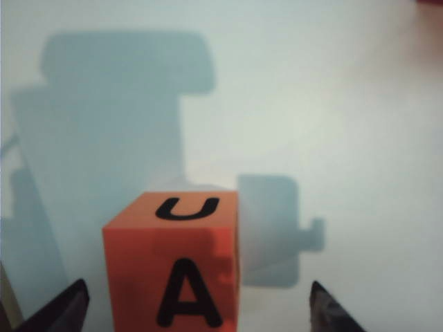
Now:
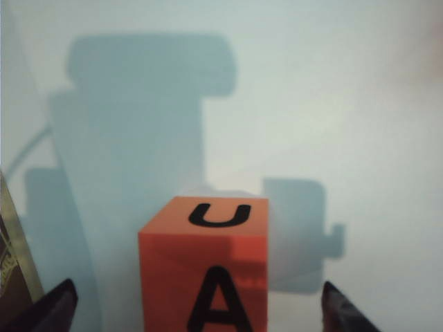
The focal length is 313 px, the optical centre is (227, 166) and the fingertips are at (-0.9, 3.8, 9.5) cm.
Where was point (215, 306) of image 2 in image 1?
[183, 298]
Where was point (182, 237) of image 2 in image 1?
[147, 231]
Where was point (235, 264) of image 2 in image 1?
[202, 256]
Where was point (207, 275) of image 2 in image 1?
[174, 268]
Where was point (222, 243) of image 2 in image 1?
[188, 235]
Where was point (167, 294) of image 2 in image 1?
[134, 288]
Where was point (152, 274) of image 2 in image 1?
[118, 269]
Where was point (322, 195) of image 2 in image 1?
[294, 190]
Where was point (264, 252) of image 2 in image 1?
[232, 243]
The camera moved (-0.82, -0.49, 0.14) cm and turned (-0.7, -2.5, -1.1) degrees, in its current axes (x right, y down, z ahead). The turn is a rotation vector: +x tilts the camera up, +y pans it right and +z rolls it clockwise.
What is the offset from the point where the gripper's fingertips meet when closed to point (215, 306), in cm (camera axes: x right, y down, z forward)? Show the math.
Match in image 1: (183, 298)
Lens distortion: small
With the camera's turn undone = (183, 298) rotated by (0.7, 2.5, 1.1) degrees = (195, 292)
Shift in x = 195 − 215 = -20 px
Pixels from centre = 195 − 227 = -32 px
Depth = (focal length × move right − pixels from centre × move ahead) / shift = (313 × (-0.82) − (-32) × 0.14) / (-20) = (-256.66 − (-4.48)) / (-20) = -252.18 / (-20) = 12.6 cm
Right of the camera = (x − centre x) × depth / focal length = (215 − 227) × 12.6 / 313 = -0.5 cm
Down from the camera = (y − centre y) × depth / focal length = (306 − 166) × 12.6 / 313 = 5.6 cm
Offset = (right, down, depth) − fingertips = (-0.5, 5.6, 12.6) − (-0.9, 3.8, 9.5) = (0.4, 1.8, 3.1) cm
If I closed now, would that point be between the fingertips? no
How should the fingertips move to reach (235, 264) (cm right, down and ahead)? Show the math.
Match in image 1: (202, 256)
Lens distortion: small
With the camera's turn undone = (202, 256) rotated by (0.7, 2.5, 1.1) degrees = (214, 251)
Shift in x = 214 − 235 = -21 px
Pixels from centre = 214 − 227 = -13 px
Depth = (focal length × move right − pixels from centre × move ahead) / shift = (313 × (-0.82) − (-13) × 0.14) / (-21) = (-256.66 − (-1.82)) / (-21) = -254.84 / (-21) = 12.1 cm
Right of the camera = (x − centre x) × depth / focal length = (235 − 227) × 12.1 / 313 = 0.3 cm
Down from the camera = (y − centre y) × depth / focal length = (264 − 166) × 12.1 / 313 = 3.8 cm
Offset = (right, down, depth) − fingertips = (0.3, 3.8, 12.1) − (-0.9, 3.8, 9.5) = (1.2, 0.0, 2.6) cm
If I closed now, would that point be between the fingertips? no
